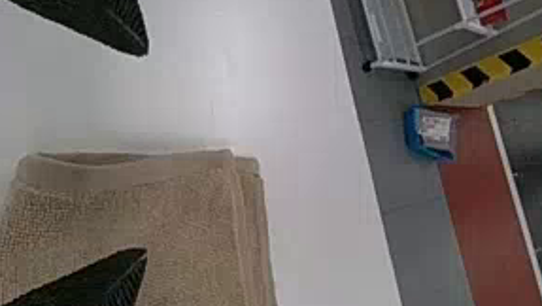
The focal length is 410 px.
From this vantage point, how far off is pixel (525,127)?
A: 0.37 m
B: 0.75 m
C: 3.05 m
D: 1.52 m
C
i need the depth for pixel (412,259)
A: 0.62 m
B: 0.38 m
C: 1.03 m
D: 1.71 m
D
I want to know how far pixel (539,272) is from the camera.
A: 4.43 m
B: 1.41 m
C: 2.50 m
C
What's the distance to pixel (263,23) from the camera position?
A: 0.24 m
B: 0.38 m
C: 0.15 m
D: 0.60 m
B
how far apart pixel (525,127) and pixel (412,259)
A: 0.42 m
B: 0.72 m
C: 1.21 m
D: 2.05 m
D
